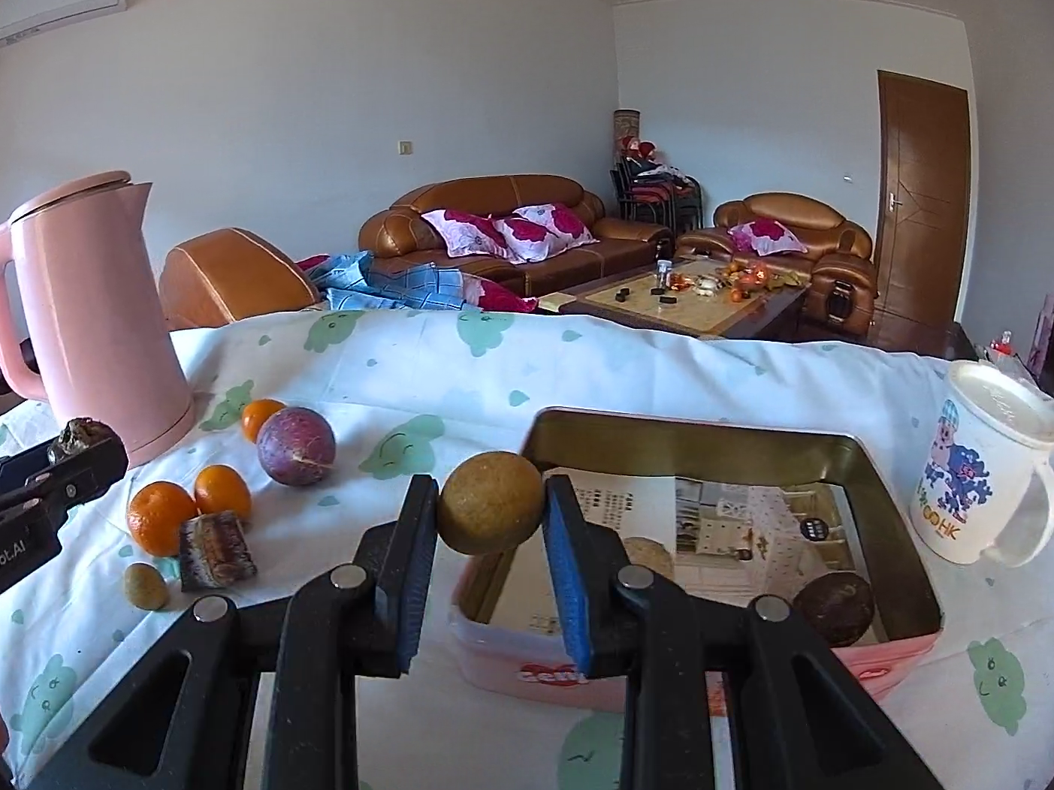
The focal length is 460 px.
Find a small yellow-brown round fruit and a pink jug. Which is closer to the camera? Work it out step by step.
Small yellow-brown round fruit: pixel (490, 504), depth ≈ 10.8 cm
Pink jug: pixel (115, 348), depth ≈ 27.2 cm
Compare the depths: 10.8 < 27.2
Answer: small yellow-brown round fruit
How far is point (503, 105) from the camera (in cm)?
309.7
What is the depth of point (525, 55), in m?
3.085
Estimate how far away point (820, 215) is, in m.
2.770
